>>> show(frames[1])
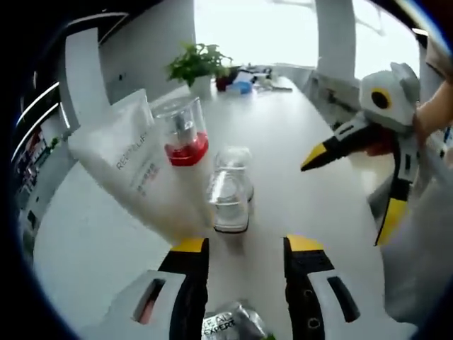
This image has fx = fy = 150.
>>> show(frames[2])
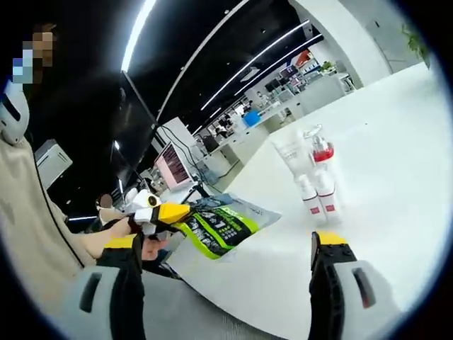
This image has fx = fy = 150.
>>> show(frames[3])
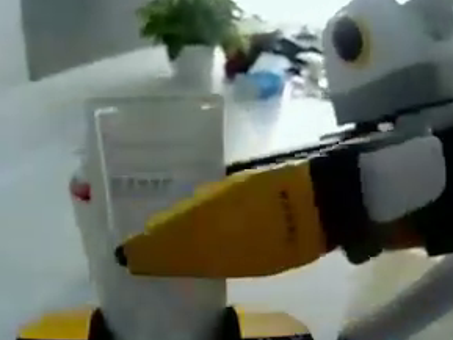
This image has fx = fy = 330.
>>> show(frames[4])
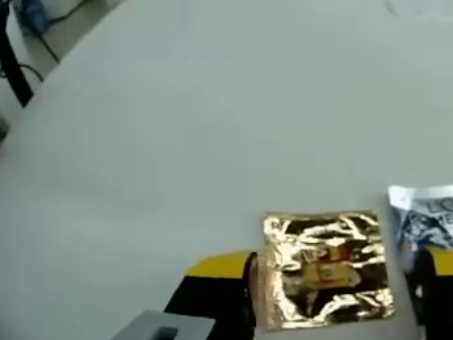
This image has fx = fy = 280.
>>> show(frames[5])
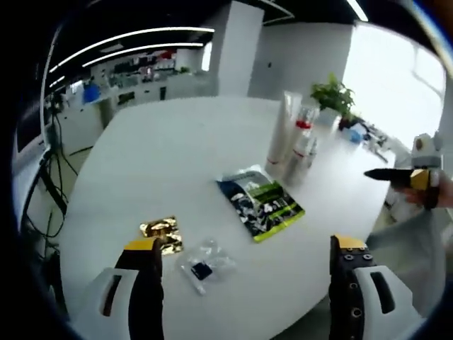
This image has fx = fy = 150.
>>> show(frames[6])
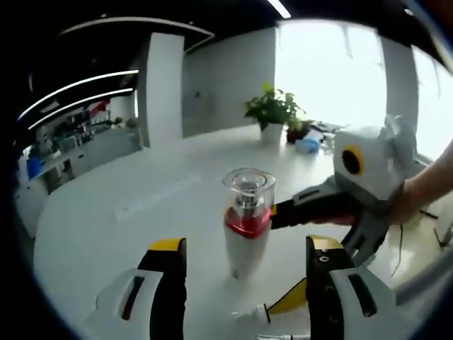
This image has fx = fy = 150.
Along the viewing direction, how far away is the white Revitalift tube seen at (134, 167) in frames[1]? I'd say 64 mm.
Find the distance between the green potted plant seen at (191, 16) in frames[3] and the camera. Somewhere near 929 mm.
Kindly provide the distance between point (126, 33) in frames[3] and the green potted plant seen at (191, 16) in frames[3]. Best guess: 1981 mm.
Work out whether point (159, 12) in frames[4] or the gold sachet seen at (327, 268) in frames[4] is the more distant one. Point (159, 12) in frames[4] is further.
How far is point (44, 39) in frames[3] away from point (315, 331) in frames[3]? roughly 3525 mm
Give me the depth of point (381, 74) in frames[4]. Somewhere near 206 mm.
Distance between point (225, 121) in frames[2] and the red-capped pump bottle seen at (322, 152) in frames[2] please roughly 5291 mm
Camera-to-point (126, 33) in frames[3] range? Depth: 2618 mm.
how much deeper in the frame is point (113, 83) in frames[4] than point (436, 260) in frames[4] by 184 mm
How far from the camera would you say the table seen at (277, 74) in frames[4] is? The table seen at (277, 74) in frames[4] sits about 222 mm away.
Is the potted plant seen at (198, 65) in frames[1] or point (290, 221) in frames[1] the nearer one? Point (290, 221) in frames[1], I think.
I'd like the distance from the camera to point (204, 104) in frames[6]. The depth is 2748 mm.
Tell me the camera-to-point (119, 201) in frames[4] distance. Looks like 177 mm.
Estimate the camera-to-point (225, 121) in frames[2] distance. Somewhere near 5213 mm.
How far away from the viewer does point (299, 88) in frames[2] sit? Approximately 3808 mm.
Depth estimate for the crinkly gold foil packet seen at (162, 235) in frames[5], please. I'd say 188 mm.
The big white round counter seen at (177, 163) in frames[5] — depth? Roughly 328 mm from the viewpoint.
